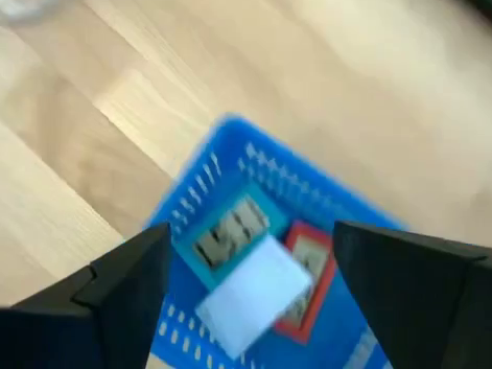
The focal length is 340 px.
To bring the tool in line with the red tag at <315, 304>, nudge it right.
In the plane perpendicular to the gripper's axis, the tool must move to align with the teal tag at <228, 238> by 0.009m left and 0.049m down.
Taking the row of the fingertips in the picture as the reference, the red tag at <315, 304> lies below it.
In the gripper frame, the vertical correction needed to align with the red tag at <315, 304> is 0.084m down.
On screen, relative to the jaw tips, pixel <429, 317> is lower.
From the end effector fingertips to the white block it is 0.087m.
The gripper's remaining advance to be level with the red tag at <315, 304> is 0.067m.
